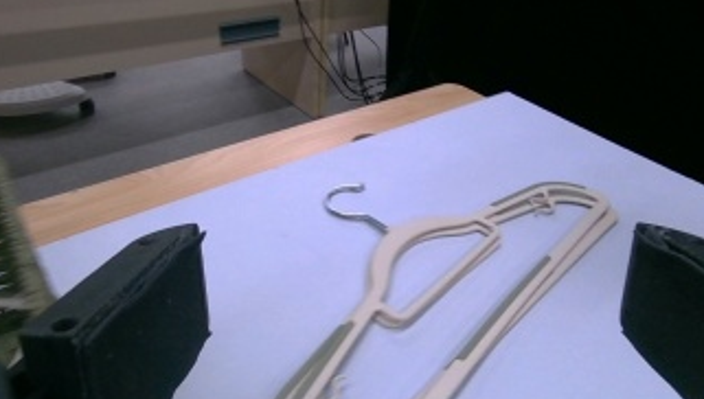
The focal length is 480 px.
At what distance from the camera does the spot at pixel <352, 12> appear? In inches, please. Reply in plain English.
Looking through the camera, the spot at pixel <352, 12> is about 68.8 in away.
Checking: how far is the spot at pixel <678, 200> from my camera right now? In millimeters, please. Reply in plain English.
Measured from the camera, the spot at pixel <678, 200> is 504 mm away.
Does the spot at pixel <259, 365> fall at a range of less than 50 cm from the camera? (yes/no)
Yes
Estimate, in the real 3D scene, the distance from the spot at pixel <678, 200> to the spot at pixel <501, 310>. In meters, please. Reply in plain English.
The Euclidean distance from the spot at pixel <678, 200> to the spot at pixel <501, 310> measures 0.295 m.
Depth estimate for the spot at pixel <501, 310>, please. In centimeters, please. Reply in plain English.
In this image, the depth of the spot at pixel <501, 310> is roughly 35.6 cm.
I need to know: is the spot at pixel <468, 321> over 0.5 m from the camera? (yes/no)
No
